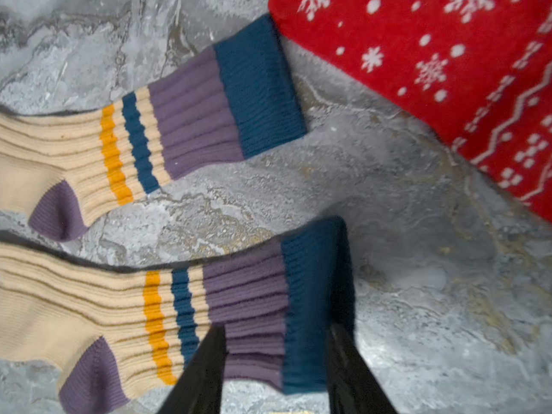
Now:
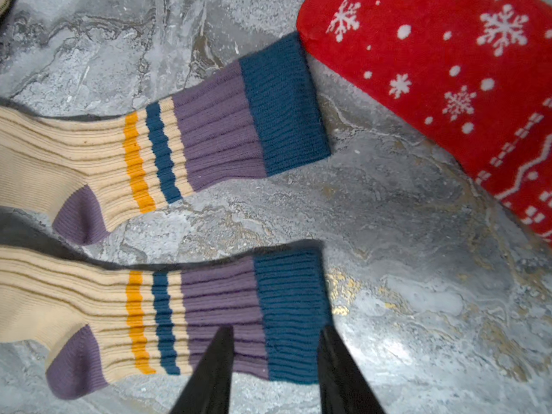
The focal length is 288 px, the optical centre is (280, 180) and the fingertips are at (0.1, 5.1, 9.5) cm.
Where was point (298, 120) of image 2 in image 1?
[272, 98]
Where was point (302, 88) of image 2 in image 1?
[275, 67]
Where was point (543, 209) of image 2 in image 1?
[519, 170]
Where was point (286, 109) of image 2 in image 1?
[260, 89]
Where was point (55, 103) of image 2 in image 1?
[34, 101]
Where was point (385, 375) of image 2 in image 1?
[372, 358]
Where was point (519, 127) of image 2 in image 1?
[491, 90]
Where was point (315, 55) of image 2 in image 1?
[287, 36]
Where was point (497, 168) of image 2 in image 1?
[472, 133]
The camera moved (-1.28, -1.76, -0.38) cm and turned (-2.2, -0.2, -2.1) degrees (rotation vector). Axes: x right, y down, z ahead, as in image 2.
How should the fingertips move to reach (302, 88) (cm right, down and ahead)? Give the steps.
In image 1: (275, 67)
Lens distortion: small
Without the rotation = (275, 67) rotated by (2.2, 0.2, 2.1) degrees = (280, 54)
Disparity in y = 54 - 88 = -34 px
Pixels from centre = 54 - 180 = -126 px
Depth = (focal length · move down - pixels from centre · move ahead) / disparity = (288 · (-1.76) - (-126) · (-0.38)) / (-34) = (-506.88 - 47.88) / (-34) = -554.76 / (-34) = 16.3 cm
Right of the camera ≈ 1.3 cm
Down from the camera ≈ -4.8 cm
Offset = (right, down, depth) - fingertips = (1.3, -4.8, 16.3) - (0.1, 5.1, 9.5) = (1.2, -9.9, 6.8) cm
Between the fingers? no
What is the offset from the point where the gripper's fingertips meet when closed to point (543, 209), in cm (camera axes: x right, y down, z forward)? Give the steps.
In image 1: (519, 170)
Lens distortion: small
Without the rotation = (519, 170) rotated by (2.2, 0.2, 2.1) degrees = (521, 168)
Disparity in y = 168 - 209 = -41 px
Pixels from centre = 168 - 180 = -12 px
Depth = (focal length · move down - pixels from centre · move ahead) / disparity = (288 · (-1.76) - (-12) · (-0.38)) / (-41) = (-506.88 - 4.56) / (-41) = -511.44 / (-41) = 12.5 cm
Right of the camera = (x - centre x) · depth / focal length = (543 - 280) · 12.5 / 288 = 11.4 cm
Down from the camera = (y - centre y) · depth / focal length = (209 - 180) · 12.5 / 288 = 1.3 cm
Offset = (right, down, depth) - fingertips = (11.4, 1.3, 12.5) - (0.1, 5.1, 9.5) = (11.3, -3.8, 3.0) cm
Between the fingers? no
